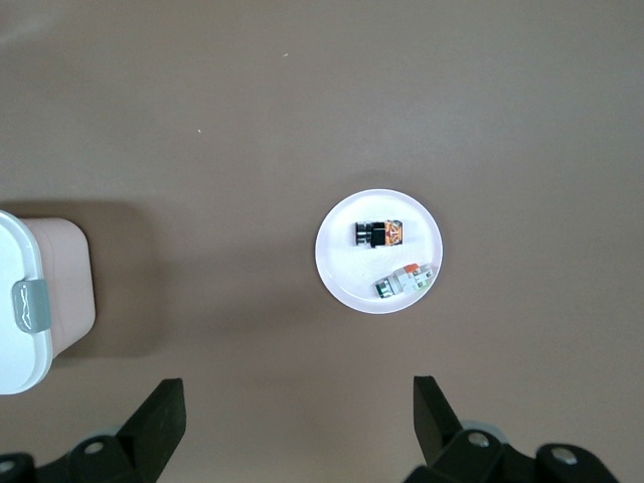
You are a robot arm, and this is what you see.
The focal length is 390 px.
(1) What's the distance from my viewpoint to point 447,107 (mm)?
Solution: The depth is 548 mm.
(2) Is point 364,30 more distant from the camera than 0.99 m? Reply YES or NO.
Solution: NO
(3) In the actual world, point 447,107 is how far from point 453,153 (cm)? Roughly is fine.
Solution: About 7 cm.
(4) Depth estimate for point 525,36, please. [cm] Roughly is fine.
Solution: Around 53 cm.
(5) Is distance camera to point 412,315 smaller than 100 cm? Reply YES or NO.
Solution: YES
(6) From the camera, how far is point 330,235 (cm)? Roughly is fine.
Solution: It's roughly 58 cm from the lens.
